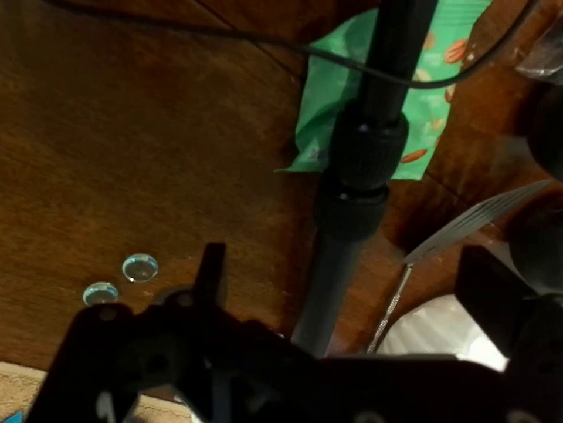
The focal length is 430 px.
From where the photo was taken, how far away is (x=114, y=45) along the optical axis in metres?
0.17

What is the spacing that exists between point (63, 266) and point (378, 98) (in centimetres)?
18.2

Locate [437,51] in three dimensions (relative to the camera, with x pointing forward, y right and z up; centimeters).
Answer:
(19.3, 6.8, 7.0)

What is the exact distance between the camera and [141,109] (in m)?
0.19

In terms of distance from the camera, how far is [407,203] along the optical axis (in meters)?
0.27

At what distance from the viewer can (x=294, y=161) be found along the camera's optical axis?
0.705 feet

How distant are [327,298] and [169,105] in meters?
0.14

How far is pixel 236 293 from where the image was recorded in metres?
0.28

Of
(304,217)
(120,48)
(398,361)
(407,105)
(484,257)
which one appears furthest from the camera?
(304,217)

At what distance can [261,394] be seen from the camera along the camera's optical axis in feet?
0.27

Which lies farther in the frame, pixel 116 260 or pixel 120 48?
pixel 116 260

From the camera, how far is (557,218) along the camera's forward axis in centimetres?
28.6

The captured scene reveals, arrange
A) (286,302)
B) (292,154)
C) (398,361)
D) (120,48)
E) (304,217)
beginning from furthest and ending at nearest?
1. (286,302)
2. (304,217)
3. (292,154)
4. (120,48)
5. (398,361)

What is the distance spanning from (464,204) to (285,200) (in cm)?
12.7

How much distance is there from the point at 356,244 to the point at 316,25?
4.16 inches

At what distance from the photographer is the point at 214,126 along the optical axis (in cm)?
20.3

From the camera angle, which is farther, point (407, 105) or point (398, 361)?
point (407, 105)

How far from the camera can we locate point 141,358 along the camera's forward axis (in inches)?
4.28

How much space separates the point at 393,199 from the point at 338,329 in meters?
0.13

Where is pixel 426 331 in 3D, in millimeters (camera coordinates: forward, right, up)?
(325, 107, -89)

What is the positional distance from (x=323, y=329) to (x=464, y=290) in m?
0.13

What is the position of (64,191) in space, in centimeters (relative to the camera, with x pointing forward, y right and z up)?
(20.1, -10.4, 1.0)

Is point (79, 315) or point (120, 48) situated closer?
point (79, 315)
